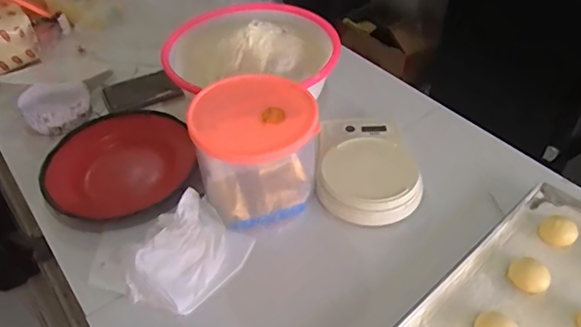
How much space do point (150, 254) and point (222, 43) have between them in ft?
1.091

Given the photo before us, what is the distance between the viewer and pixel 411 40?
177.6 cm

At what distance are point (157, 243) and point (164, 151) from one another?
0.203m

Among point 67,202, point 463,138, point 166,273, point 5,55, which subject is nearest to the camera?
point 166,273

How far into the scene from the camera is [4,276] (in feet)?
4.958

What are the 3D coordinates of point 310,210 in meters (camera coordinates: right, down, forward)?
(0.025, 0.059, 0.628)

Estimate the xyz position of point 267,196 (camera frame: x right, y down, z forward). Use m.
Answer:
(-0.028, 0.040, 0.608)

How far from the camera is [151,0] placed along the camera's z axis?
3.320 ft

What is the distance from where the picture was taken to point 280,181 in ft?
1.991

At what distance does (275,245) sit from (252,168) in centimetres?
9.8

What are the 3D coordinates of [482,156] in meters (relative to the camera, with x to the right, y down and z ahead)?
(0.280, -0.010, 0.727)

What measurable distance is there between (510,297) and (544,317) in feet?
0.125

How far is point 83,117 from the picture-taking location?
0.766m

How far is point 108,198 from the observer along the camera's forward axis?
69.4 cm

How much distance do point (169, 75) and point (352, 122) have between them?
27.4cm

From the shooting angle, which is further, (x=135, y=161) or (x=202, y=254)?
(x=135, y=161)

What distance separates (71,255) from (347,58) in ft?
1.531

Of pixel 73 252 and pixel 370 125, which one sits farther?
pixel 370 125

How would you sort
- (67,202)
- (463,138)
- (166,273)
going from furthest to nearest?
(463,138) > (67,202) > (166,273)

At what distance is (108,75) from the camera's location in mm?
849

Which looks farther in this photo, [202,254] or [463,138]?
[463,138]

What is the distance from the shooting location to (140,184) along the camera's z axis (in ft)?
2.299

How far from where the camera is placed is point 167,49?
759 millimetres
